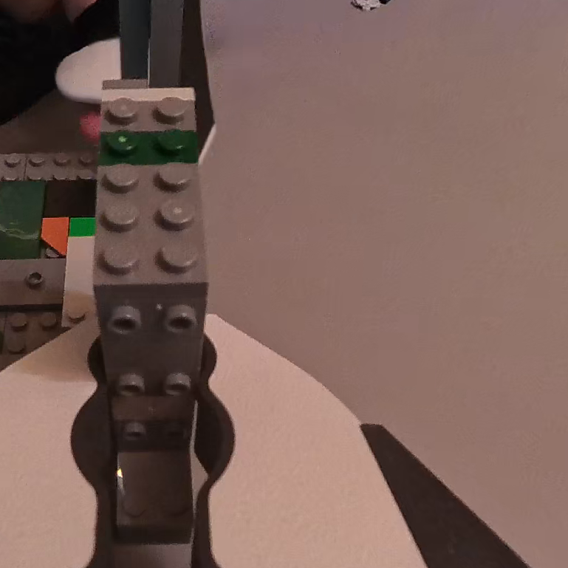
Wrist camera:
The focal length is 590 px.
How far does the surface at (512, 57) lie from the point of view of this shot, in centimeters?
About 38cm
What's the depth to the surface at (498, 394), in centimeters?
About 23cm
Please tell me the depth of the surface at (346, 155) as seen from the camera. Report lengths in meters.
About 0.31m
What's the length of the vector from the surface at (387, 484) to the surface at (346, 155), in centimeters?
About 24cm
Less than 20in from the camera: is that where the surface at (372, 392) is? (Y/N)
Y
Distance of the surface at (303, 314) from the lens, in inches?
About 9in
